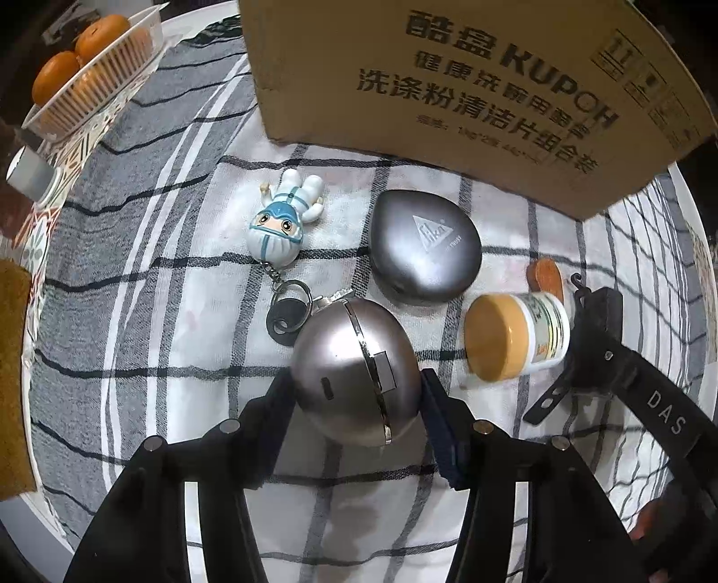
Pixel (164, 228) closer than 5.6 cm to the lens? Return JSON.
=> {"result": false}
